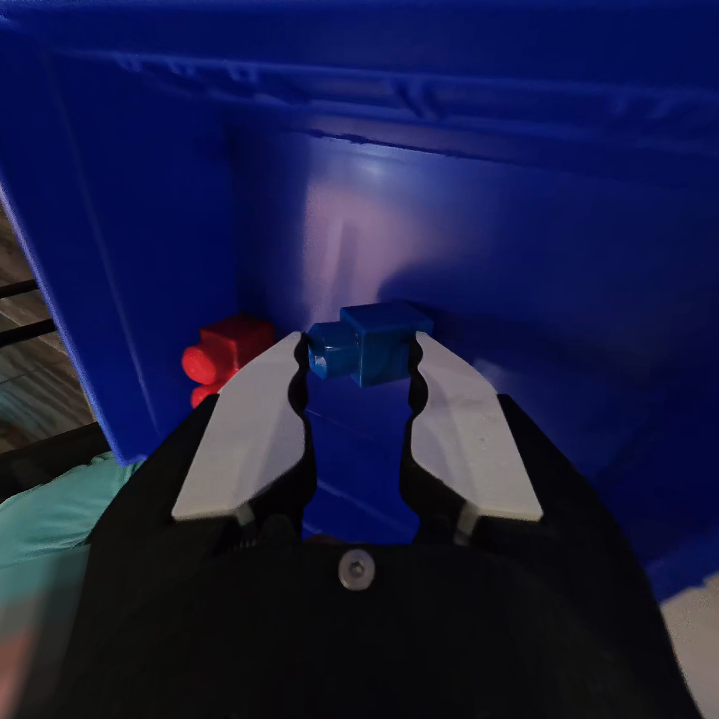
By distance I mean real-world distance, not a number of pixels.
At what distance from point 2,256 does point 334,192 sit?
3.299 meters

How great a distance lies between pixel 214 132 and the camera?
0.166 meters

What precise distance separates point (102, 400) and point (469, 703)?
0.212 metres

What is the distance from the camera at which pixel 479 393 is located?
0.091m

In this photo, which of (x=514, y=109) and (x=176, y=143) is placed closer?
(x=514, y=109)

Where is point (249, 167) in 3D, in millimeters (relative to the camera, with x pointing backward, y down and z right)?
(-175, -111, -63)

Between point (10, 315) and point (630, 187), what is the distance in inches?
156.53

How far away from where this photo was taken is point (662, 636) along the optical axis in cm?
4.5

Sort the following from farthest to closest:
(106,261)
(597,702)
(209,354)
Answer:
(209,354) > (106,261) > (597,702)

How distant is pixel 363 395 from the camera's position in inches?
8.57

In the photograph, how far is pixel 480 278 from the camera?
5.85 inches

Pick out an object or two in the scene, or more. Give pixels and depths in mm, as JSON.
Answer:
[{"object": "blue bin", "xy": [506, 194], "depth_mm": 129}, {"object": "red block", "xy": [225, 350], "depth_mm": 194}, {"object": "single blue block", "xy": [373, 350], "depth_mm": 133}]

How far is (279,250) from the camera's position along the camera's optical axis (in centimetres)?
19.1

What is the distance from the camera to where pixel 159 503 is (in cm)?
6.2

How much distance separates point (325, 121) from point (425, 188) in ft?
0.168

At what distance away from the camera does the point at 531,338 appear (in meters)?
0.150

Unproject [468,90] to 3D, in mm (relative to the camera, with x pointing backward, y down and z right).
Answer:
(-67, -60, 24)

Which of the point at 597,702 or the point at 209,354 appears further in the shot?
the point at 209,354
